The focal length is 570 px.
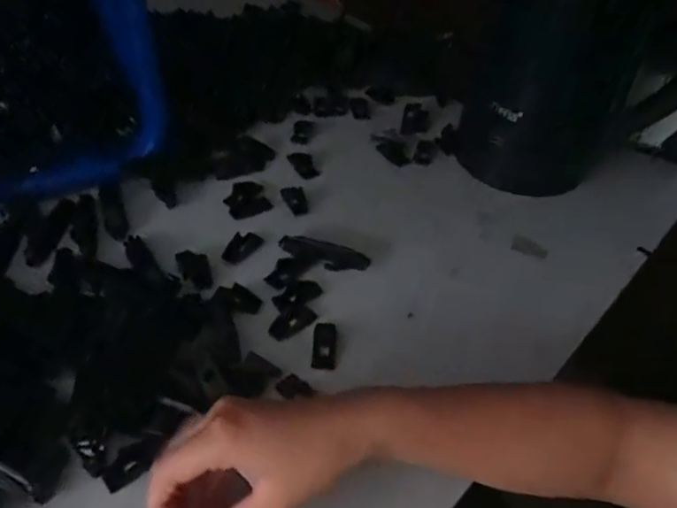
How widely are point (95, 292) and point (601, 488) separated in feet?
1.312

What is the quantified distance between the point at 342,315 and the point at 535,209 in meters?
0.256

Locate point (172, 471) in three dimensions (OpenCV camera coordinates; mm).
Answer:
(-90, 117, 308)

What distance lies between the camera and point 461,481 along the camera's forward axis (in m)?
0.366

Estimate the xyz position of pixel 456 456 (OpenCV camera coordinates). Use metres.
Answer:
(0.072, 0.124, 0.356)

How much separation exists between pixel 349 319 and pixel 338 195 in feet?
0.493

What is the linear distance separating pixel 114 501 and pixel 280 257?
0.761ft

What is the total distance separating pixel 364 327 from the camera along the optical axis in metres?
0.477

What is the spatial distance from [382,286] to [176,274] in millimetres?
180

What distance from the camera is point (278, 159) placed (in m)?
0.626

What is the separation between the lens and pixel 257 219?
0.553 meters

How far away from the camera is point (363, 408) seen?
1.113 feet

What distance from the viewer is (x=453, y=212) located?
22.61 inches

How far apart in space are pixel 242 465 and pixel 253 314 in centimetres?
17.4

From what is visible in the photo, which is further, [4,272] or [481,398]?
[4,272]

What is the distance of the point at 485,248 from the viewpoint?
0.549 m

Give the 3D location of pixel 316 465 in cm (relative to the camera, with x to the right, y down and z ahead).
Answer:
(-1.2, 11.8, 32.0)

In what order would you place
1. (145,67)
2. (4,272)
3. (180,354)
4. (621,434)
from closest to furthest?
1. (621,434)
2. (180,354)
3. (4,272)
4. (145,67)

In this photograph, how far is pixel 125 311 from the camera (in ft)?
1.497

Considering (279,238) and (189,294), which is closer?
(189,294)

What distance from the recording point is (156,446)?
38.3 cm

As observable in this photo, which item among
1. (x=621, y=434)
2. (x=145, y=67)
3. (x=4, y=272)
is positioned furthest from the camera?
(x=145, y=67)

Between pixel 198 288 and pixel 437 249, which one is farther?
pixel 437 249
